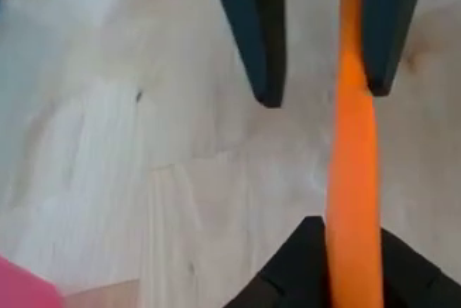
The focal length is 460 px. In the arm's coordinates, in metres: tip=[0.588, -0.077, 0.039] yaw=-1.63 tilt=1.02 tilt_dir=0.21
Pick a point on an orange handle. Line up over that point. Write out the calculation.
Orange handle: at (350, 274)
Spot straight below the gripper: (366, 278)
Offset right in the image: about 0.012 m (measured in the arm's xy plane; from this camera angle, the point appears left of the landing spot)
Offset up in the image: about -0.021 m
Image right, in the arm's axes = (cos(yaw), sin(yaw)) = (cos(-1.63), sin(-1.63)) = (-0.059, -0.998)
Image up, in the arm's axes = (-sin(yaw), cos(yaw)) = (0.998, -0.059)
Move = offset right * image right + offset up * image up = 0.012 * (-0.059, -0.998) + (-0.021) * (0.998, -0.059) = (-0.022, -0.011) m
New position = tip + move = (0.588, -0.077) + (-0.022, -0.011) = (0.566, -0.088) m
Distance to move = sqrt((-0.022)^2 + (-0.011)^2) = 0.025 m
Lined up before moving (within 0.02 m)? 0.025 >= 0.02, so no
